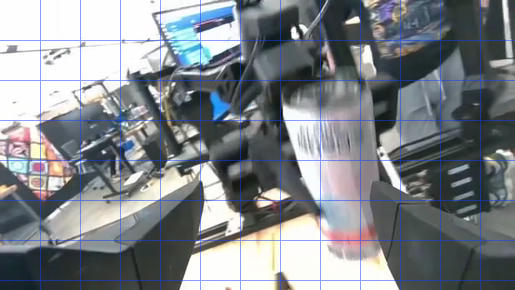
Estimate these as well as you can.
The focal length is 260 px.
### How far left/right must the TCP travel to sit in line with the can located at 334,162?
3.5 cm right

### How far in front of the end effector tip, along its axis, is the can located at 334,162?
about 5.1 cm

